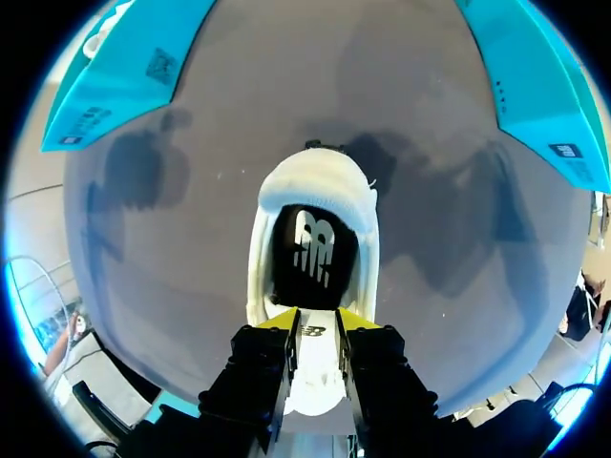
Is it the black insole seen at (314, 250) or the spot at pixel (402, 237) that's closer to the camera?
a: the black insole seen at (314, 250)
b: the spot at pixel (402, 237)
a
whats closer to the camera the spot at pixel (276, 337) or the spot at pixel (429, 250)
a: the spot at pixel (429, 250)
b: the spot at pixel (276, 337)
b
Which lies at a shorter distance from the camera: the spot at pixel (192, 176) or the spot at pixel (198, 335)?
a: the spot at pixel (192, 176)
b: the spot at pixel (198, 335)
a
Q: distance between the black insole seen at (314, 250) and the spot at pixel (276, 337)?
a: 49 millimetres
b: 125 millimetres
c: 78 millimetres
c
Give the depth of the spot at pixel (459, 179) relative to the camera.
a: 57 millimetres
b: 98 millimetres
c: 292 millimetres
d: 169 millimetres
d
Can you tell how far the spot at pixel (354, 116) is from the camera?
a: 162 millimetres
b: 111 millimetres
a
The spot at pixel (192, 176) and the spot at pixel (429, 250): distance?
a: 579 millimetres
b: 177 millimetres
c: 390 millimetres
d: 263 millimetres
d
